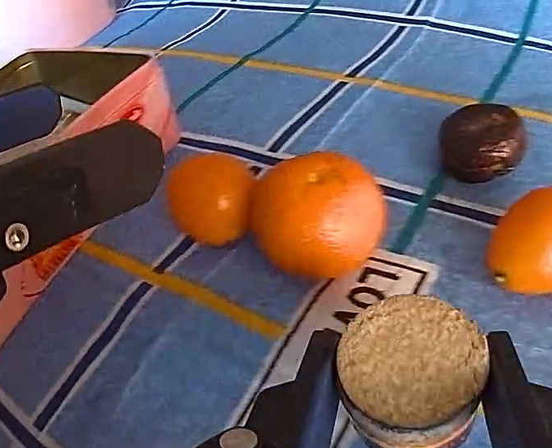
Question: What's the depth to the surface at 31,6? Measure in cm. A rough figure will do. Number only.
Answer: 38

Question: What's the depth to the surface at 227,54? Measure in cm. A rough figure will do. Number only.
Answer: 32

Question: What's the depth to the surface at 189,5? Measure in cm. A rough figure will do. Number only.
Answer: 41

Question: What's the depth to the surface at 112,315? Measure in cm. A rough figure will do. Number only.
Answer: 18

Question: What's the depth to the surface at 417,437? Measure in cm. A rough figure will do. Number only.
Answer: 10

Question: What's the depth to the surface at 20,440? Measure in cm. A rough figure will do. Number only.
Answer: 15

